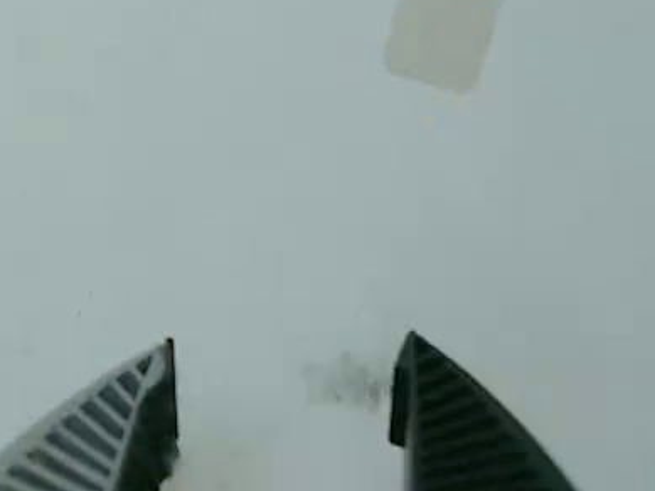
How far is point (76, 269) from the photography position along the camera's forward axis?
365 mm

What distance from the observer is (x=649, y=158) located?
437 millimetres

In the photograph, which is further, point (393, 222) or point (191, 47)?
point (393, 222)

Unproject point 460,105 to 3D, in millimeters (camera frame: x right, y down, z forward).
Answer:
(67, -71, 393)

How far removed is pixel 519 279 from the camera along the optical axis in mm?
444

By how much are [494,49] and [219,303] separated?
7.45 inches

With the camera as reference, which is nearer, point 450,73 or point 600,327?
point 450,73

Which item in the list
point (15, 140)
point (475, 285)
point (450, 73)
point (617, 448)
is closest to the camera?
point (15, 140)

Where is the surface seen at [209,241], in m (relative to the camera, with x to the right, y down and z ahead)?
(-0.060, -0.002, 0.381)

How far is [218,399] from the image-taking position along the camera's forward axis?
42.0 centimetres

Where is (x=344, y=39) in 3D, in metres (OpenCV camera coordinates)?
(0.008, -0.098, 0.362)

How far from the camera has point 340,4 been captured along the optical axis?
35.5 centimetres

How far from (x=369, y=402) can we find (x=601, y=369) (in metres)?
0.147

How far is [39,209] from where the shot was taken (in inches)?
13.68

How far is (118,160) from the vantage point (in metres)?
0.350

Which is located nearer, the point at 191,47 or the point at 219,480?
the point at 191,47

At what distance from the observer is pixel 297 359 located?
16.73 inches

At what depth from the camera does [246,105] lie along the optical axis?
14.15 inches

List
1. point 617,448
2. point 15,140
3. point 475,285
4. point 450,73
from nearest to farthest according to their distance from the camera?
point 15,140 < point 450,73 < point 475,285 < point 617,448

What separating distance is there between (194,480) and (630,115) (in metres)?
0.313

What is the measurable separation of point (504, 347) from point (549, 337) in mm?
29

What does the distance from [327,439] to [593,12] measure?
27.2 centimetres

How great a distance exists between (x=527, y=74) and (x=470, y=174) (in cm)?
5.7
